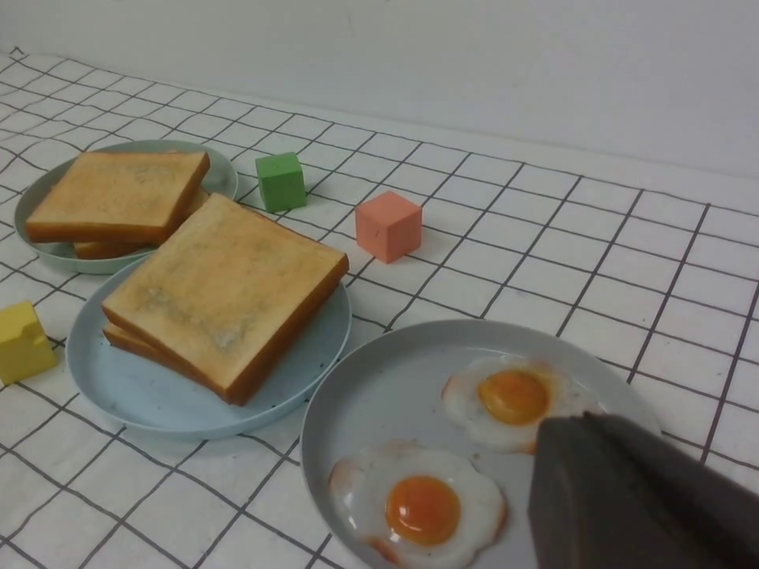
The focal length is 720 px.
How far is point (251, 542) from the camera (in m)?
0.366
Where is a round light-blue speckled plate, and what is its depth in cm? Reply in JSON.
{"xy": [152, 400], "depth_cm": 44.9}
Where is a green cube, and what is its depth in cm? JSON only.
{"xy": [278, 168], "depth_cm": 59.0}
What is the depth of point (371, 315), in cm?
49.0
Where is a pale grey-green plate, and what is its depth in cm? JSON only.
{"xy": [57, 255], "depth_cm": 57.3}
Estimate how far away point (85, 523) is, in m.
0.385
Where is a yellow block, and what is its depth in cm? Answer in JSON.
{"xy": [15, 338], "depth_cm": 45.8}
